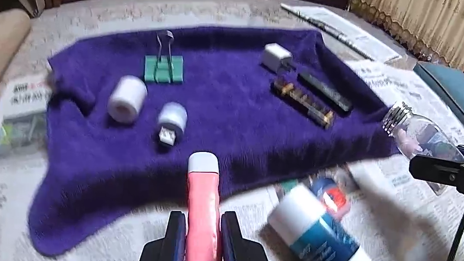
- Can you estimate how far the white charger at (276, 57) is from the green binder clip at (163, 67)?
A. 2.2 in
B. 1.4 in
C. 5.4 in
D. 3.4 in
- C
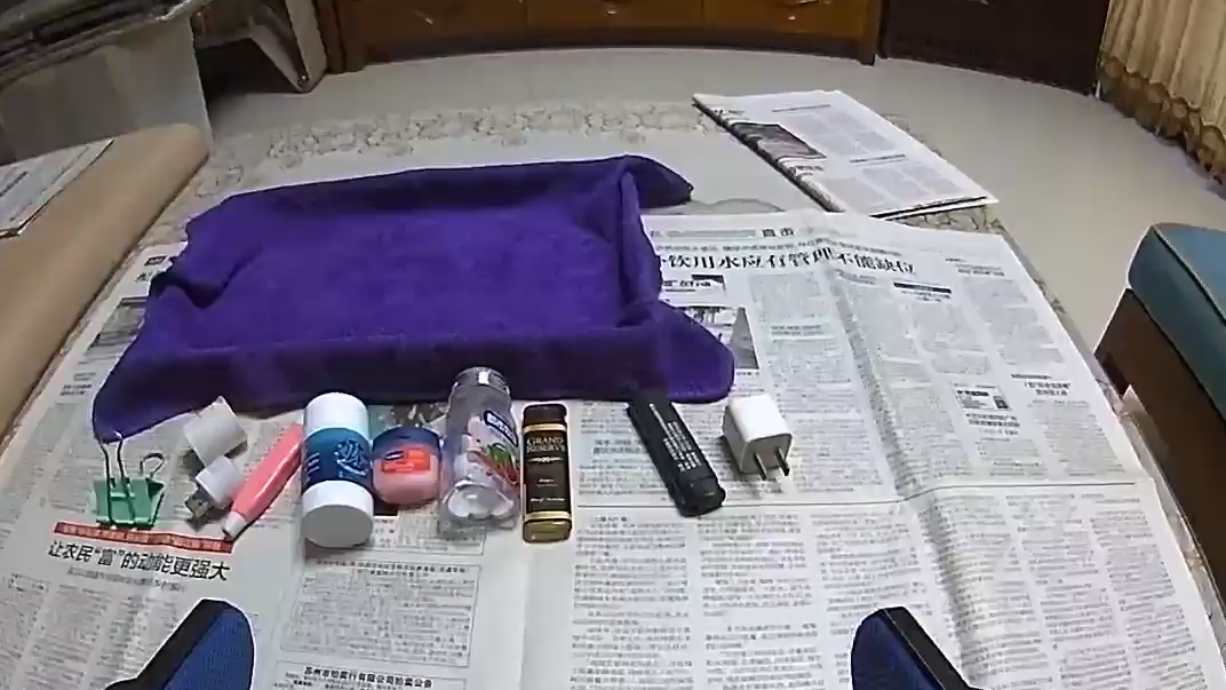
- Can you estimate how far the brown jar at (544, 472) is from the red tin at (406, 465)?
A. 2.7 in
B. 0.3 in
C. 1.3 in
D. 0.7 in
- A
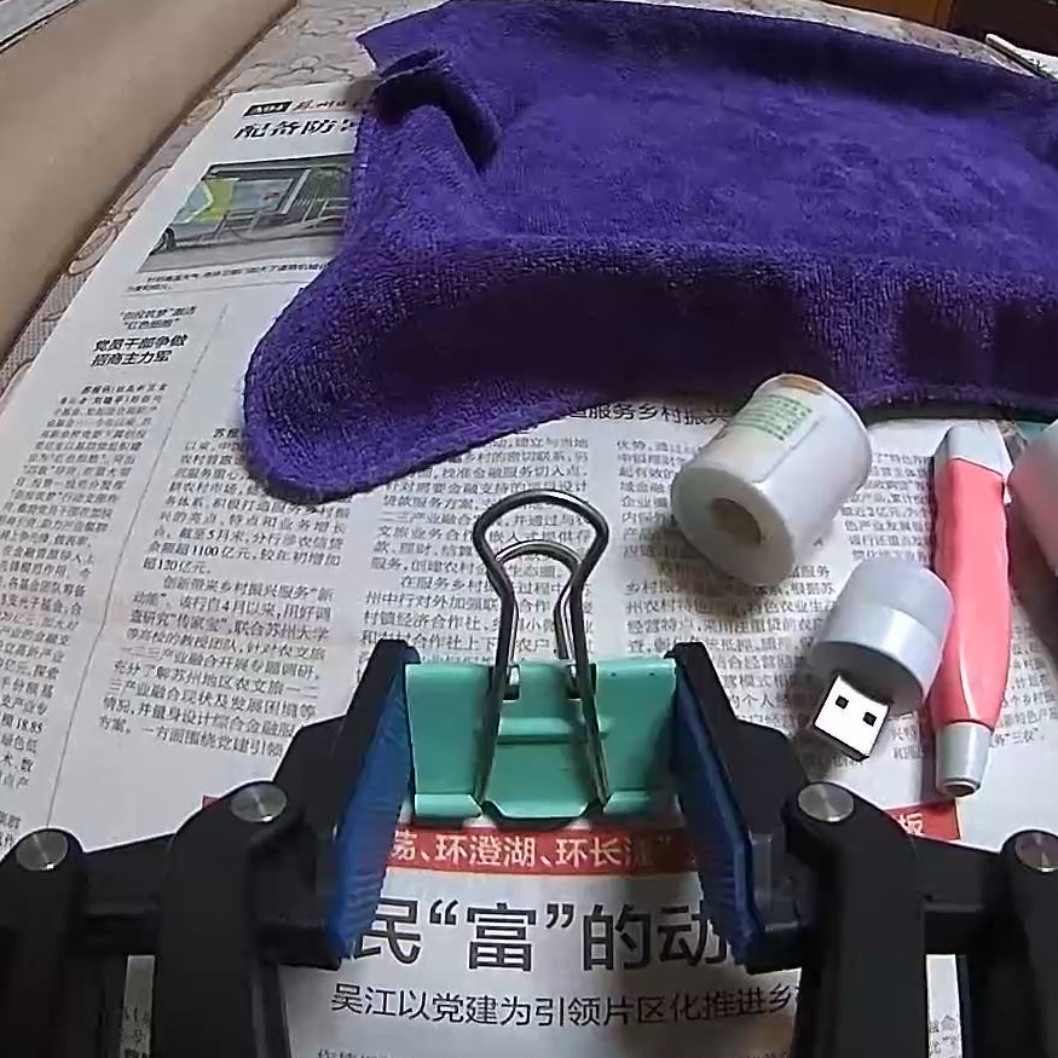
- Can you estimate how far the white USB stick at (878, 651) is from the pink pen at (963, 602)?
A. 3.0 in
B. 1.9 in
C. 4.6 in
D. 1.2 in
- D
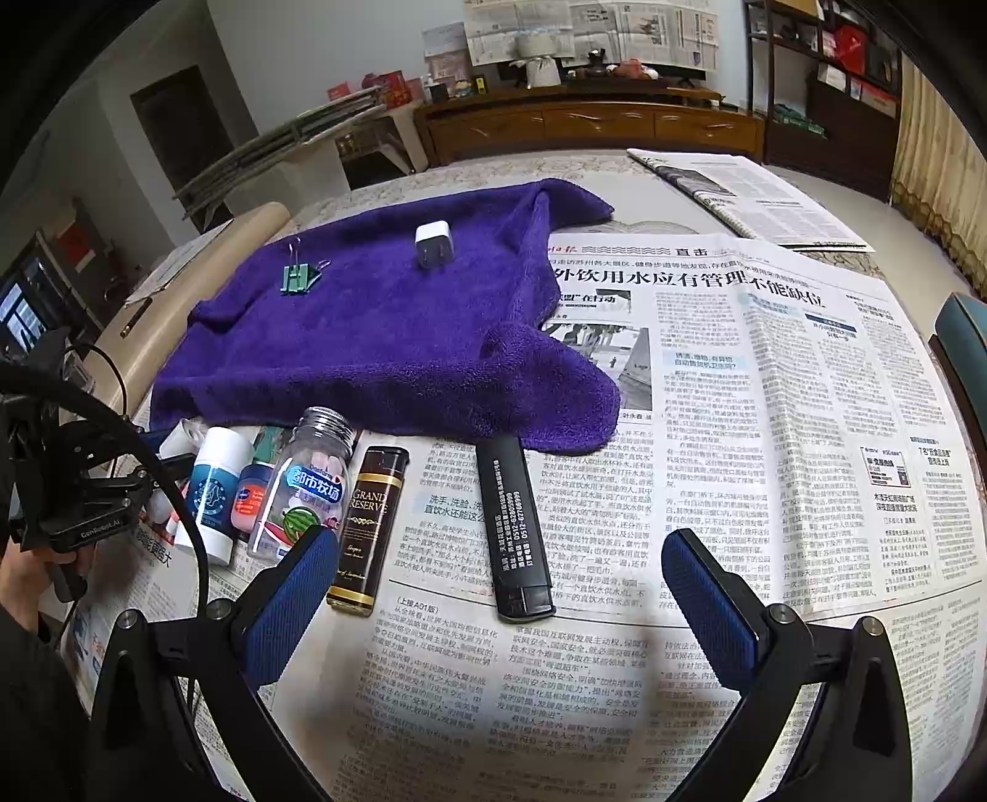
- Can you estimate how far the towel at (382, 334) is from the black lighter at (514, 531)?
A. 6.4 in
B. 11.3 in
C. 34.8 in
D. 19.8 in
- A
